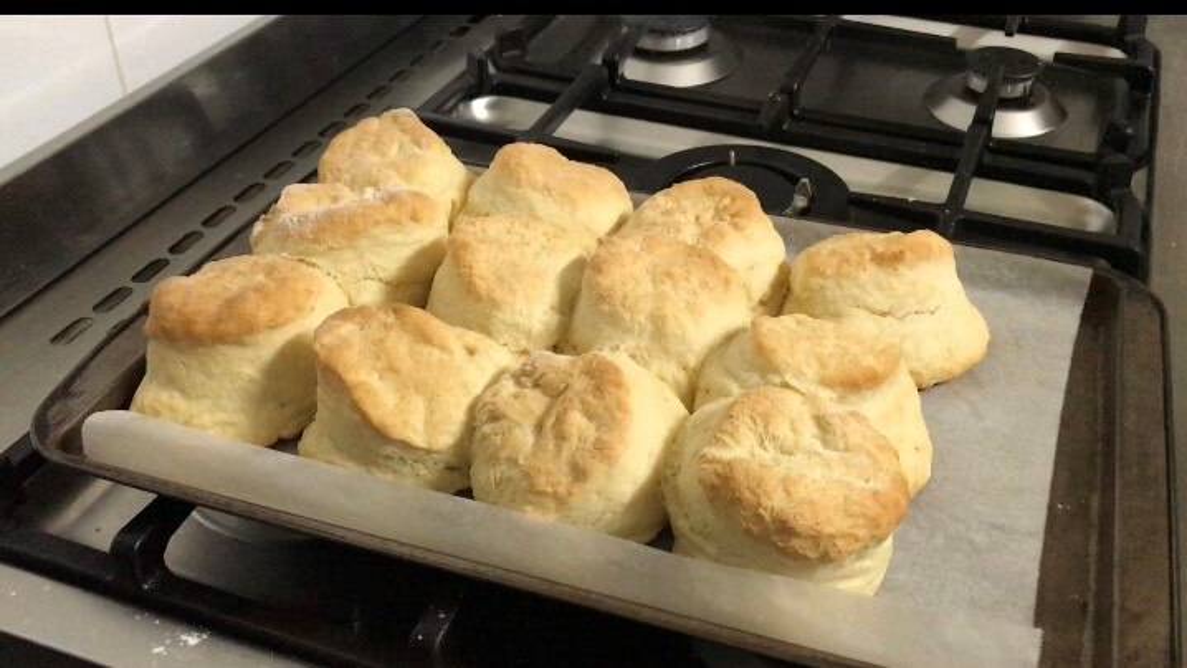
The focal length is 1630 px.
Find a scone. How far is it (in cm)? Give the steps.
Location: (786, 488)
Edge pixels: (670, 457), (900, 520)
Size in the image = √((900 - 670)² + (520 - 457)²) = 238 px
True size ≈ 7.0 cm
Distance = focal length · true size / size in the image = 1630 · 7.0 / 238 = 47.9 cm
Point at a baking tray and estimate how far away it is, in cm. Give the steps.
Location: (1082, 510)
Edge pixels: (32, 435), (1172, 501)
Size in the image = √((1172 - 32)² + (501 - 435)²) = 1142 px
True size ≈ 36.6 cm
Distance = focal length · true size / size in the image = 1630 · 36.6 / 1142 = 52.2 cm
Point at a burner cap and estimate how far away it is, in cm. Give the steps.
Location: (761, 177)
Edge pixels: (657, 161), (848, 195)
Size in the image = √((848 - 657)² + (195 - 161)²) = 194 px
True size ≈ 7.9 cm
Distance = focal length · true size / size in the image = 1630 · 7.9 / 194 = 66.4 cm
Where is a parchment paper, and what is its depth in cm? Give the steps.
Location: (934, 543)
Edge pixels: (100, 460), (1042, 493)
Size in the image = √((1042 - 100)² + (493 - 460)²) = 943 px
True size ≈ 29.0 cm
Distance = focal length · true size / size in the image = 1630 · 29.0 / 943 = 50.1 cm
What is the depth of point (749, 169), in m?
0.665
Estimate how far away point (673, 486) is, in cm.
49.2
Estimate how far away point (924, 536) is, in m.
0.513
